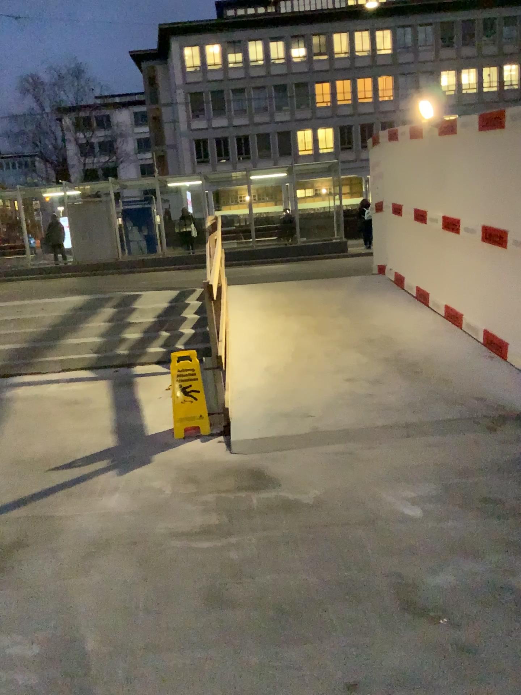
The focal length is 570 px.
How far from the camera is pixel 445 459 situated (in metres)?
3.48

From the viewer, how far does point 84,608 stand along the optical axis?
236 cm

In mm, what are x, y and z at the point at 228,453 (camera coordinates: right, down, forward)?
(-208, 753, 3811)

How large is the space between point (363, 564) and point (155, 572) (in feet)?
3.03

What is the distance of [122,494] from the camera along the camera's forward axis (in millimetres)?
3365

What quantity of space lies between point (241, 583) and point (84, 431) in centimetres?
254

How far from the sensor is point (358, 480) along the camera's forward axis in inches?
130

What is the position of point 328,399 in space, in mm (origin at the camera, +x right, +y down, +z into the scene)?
(548, 470, 4562)

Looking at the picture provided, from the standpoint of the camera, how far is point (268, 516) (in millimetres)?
2990

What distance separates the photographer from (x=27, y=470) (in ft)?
12.7

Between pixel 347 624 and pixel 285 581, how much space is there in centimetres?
36

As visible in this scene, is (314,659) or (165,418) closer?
(314,659)

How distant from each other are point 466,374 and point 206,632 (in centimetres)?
341

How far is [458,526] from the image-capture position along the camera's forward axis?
274cm

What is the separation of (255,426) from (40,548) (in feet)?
5.68

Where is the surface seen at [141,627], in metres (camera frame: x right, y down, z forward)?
(-0.46, 1.11, 2.22)

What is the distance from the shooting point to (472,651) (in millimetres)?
1981

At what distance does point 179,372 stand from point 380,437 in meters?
1.62

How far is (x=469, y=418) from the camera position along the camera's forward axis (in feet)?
13.3
